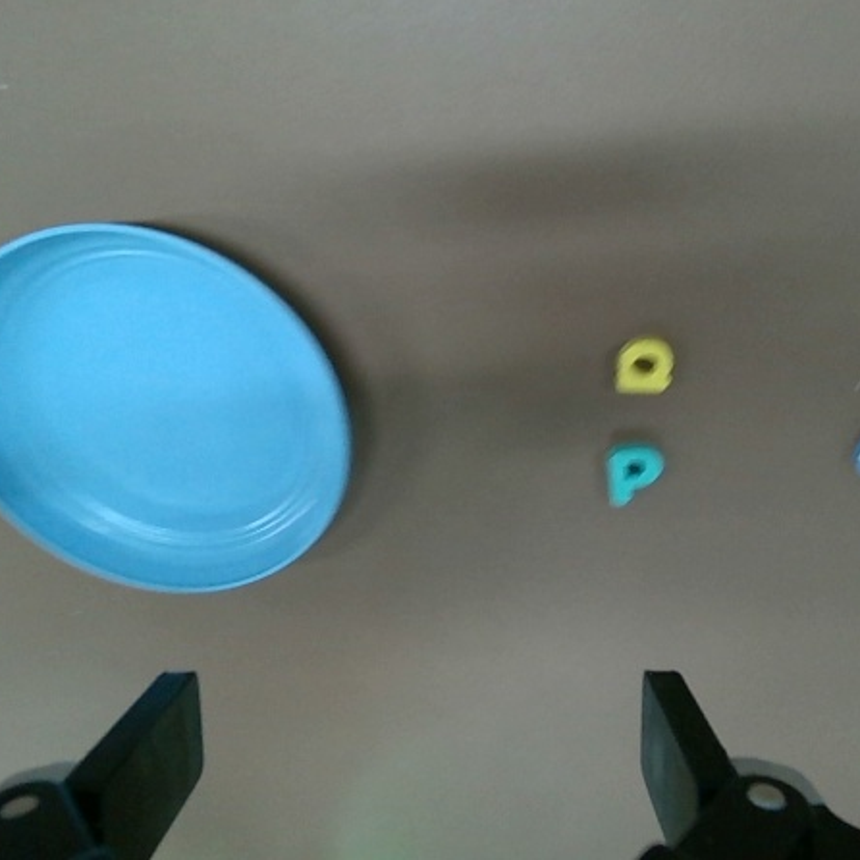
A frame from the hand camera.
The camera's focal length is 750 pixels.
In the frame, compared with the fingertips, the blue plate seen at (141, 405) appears higher.
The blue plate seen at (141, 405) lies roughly 10.5in from the fingertips.
